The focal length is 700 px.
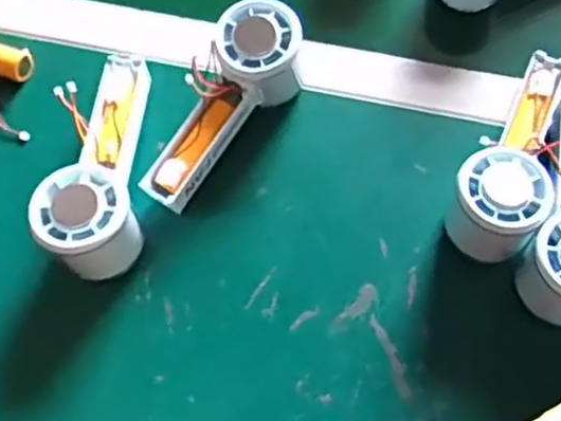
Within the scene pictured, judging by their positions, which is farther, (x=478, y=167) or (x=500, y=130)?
(x=500, y=130)

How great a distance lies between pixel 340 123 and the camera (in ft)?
1.664

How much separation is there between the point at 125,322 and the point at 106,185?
0.094m

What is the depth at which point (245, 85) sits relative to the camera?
1.557 ft

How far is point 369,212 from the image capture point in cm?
47.9

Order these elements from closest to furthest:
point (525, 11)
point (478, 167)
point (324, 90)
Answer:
point (478, 167)
point (324, 90)
point (525, 11)

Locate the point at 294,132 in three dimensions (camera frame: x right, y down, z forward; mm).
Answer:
(11, -56, 502)

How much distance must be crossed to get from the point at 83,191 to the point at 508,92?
0.297 metres

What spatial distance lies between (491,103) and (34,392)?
365 mm

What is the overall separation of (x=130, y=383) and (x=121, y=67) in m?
0.215

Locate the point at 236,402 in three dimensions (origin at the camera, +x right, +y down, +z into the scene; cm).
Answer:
(-2.7, 12.0, 44.7)

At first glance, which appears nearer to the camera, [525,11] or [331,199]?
[331,199]

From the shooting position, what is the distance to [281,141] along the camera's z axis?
1.641 ft

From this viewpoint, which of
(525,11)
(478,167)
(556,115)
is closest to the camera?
(478,167)

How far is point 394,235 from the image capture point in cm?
47.1

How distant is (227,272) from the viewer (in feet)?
1.544

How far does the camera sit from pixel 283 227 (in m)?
0.478

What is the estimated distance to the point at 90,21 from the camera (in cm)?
54.6

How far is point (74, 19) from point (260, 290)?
26.0cm

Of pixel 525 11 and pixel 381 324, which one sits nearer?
pixel 381 324

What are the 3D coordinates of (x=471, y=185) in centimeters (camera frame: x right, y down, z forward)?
(11.7, -1.5, 41.9)

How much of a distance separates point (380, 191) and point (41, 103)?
25.4 centimetres

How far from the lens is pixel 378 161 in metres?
0.496
